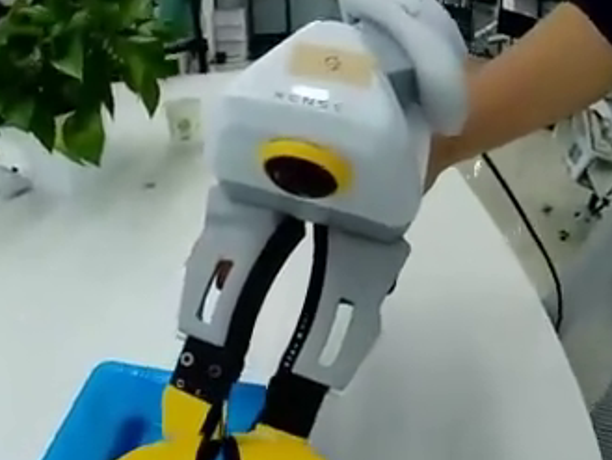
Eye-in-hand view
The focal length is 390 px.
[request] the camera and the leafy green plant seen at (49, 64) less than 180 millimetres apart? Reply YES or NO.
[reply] NO
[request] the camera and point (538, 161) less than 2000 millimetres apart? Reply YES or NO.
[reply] NO
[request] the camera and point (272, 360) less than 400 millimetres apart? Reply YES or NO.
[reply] YES
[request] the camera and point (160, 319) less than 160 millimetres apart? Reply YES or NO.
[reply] NO
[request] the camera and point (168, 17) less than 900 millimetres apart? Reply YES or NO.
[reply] NO
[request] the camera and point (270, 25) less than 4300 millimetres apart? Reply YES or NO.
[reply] NO
